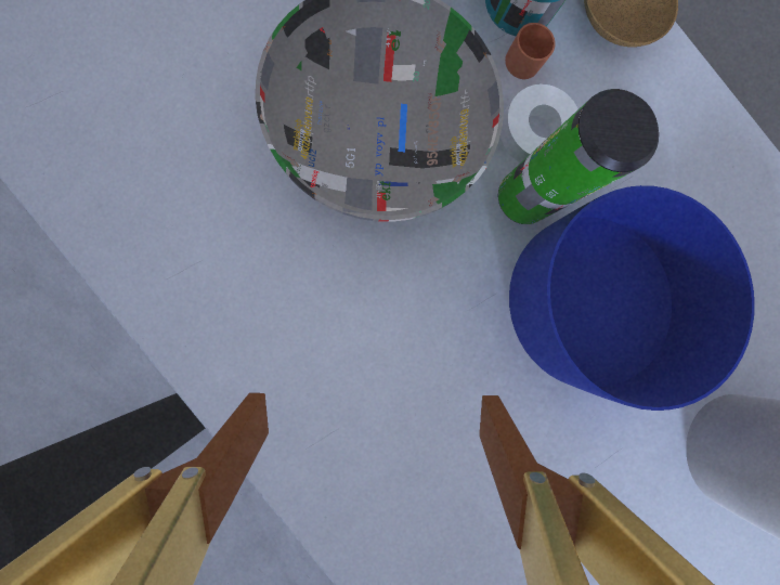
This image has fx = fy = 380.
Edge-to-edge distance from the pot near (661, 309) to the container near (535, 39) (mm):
141
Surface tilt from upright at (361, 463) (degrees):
90
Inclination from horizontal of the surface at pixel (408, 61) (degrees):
37
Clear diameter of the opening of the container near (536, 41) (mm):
33
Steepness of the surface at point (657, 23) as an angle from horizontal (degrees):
44
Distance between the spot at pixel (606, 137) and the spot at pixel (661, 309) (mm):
221
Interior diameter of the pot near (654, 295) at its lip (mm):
167
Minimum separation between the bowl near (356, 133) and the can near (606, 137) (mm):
27
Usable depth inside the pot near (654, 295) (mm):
71
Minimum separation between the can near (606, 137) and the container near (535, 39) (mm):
93
